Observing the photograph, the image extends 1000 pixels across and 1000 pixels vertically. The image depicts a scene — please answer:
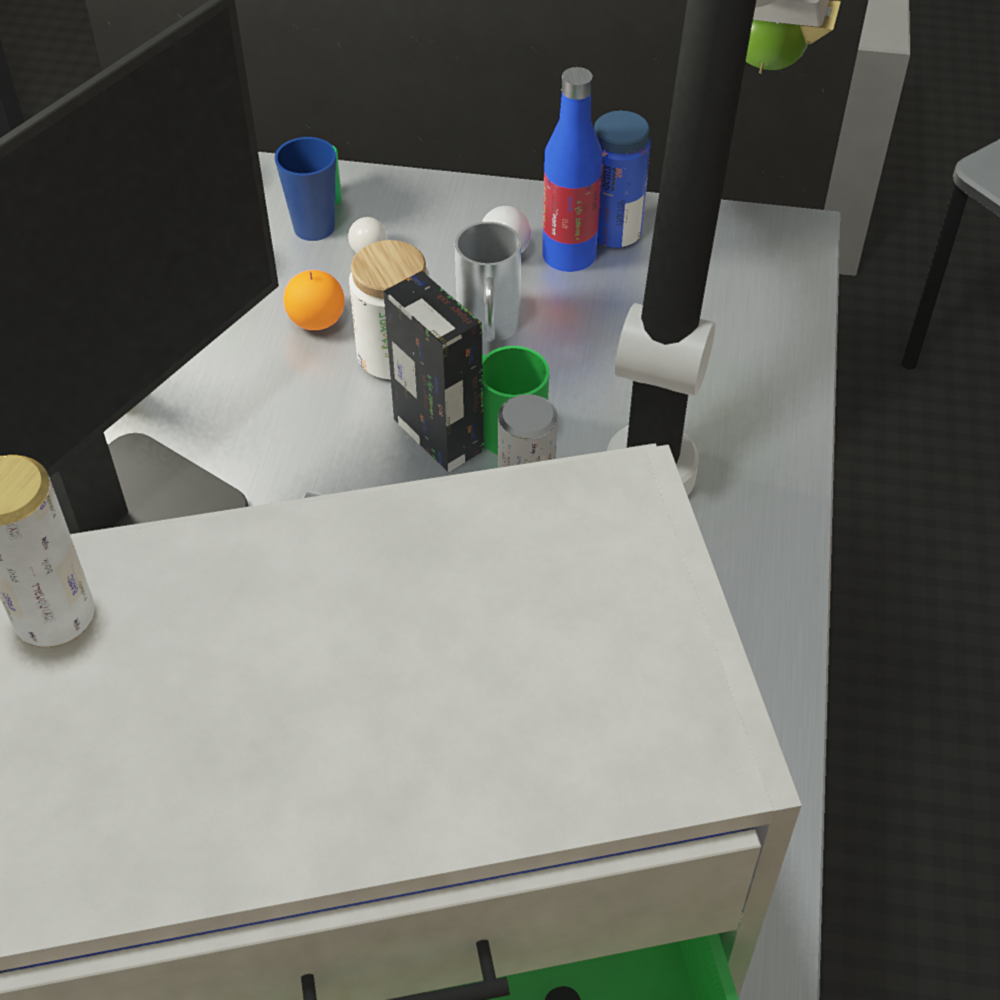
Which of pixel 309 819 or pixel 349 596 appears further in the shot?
pixel 349 596

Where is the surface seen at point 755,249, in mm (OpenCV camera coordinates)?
(285, -280, 1654)

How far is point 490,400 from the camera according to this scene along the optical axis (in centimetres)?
140.7

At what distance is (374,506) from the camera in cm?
102.8

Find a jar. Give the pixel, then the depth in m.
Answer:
[622,177], 1.574 m

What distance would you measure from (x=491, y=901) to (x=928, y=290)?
205.4 cm

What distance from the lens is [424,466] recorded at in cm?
145.1

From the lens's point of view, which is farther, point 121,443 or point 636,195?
point 636,195

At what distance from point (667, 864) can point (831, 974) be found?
132.2 centimetres

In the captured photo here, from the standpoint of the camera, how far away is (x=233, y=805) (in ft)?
2.894

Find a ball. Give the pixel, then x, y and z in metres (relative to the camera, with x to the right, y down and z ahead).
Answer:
(366, 233), at (-0.145, -0.290, 1.614)

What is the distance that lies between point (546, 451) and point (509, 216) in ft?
1.272

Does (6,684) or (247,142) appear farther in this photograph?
(247,142)

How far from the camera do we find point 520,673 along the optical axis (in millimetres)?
941

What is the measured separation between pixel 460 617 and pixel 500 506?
97 mm

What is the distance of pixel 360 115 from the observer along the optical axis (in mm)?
2033

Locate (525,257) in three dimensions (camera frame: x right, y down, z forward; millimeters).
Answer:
(28, -269, 1646)

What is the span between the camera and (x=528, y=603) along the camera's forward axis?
976 millimetres

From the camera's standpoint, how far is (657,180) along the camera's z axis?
2035mm
